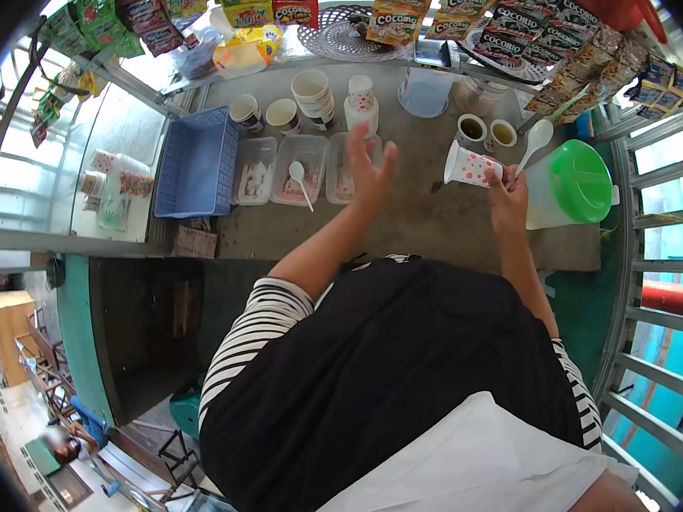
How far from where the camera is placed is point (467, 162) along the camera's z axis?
336mm

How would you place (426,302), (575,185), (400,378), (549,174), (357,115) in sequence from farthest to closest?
(357,115)
(549,174)
(575,185)
(426,302)
(400,378)

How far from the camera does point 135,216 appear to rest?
0.59m

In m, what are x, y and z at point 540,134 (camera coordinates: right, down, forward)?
(0.300, -0.190, 0.283)

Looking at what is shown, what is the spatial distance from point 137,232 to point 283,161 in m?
0.47

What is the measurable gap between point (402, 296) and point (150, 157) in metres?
0.74

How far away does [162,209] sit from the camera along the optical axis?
22.89 inches

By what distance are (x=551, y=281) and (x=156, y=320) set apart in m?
2.09

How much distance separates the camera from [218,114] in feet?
1.85

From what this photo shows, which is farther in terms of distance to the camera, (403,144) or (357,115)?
(403,144)

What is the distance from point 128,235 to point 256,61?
56.2cm

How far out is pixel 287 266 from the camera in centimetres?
41.9

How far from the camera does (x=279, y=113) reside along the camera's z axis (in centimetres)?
52.5

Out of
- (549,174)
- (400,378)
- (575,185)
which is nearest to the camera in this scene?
(400,378)

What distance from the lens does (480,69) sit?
390mm

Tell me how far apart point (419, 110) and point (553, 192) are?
380 millimetres

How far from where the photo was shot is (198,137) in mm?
632

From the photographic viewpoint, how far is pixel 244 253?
0.62 metres

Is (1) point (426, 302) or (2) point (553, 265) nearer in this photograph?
(1) point (426, 302)

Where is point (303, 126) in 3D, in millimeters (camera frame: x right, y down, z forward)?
(-100, -329, 606)

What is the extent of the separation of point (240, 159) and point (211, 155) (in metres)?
0.12

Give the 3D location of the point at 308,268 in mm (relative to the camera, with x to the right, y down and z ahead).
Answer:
(-53, 20, 421)

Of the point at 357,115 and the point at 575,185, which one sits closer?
the point at 575,185
